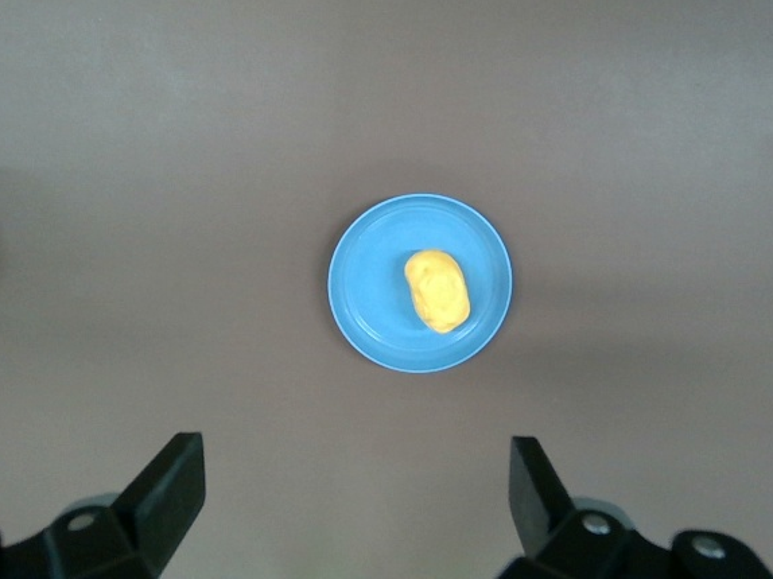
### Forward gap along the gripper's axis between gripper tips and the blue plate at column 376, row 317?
16.3 in from the fingertips.

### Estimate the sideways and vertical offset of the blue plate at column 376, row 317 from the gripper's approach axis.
You'd move 0.3 in left and 2.1 in down.

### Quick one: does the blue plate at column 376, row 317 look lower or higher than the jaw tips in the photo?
The blue plate at column 376, row 317 is higher in the photo.

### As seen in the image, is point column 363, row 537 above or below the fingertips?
In the image, point column 363, row 537 is below the fingertips.

